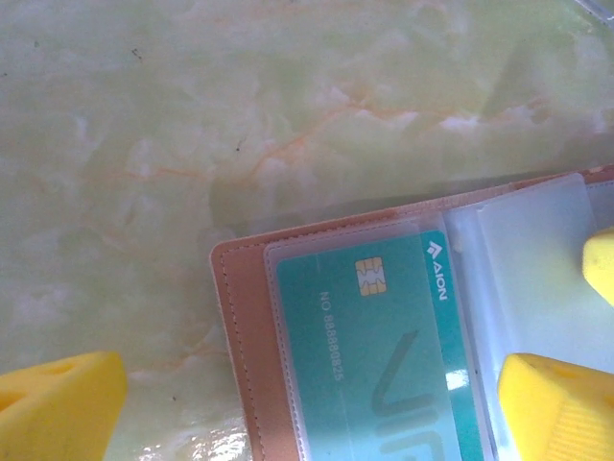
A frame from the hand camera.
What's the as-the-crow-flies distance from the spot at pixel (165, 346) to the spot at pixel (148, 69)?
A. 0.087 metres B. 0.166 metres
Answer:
A.
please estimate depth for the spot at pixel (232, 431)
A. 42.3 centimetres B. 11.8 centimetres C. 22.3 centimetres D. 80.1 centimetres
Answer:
B.
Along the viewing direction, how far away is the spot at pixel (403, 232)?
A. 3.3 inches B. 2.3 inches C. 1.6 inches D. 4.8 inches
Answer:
D.
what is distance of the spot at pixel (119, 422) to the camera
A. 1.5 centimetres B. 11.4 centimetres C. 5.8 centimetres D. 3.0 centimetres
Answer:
B.
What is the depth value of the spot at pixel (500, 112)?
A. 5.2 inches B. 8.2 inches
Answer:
A.
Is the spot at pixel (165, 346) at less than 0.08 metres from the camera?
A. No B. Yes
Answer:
A.
